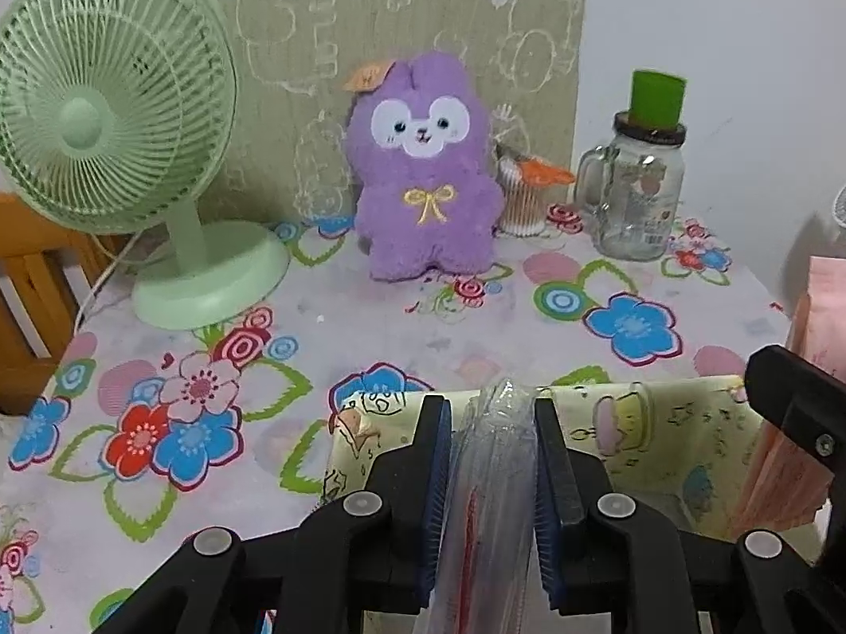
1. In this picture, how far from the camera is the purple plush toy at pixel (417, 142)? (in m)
0.413 metres.
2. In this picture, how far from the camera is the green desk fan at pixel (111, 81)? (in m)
0.218 metres.
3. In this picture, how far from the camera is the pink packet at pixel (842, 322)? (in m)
0.101 metres.
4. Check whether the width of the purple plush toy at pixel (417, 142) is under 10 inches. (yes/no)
Yes.
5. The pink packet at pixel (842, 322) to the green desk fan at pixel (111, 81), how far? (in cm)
36.6 centimetres.
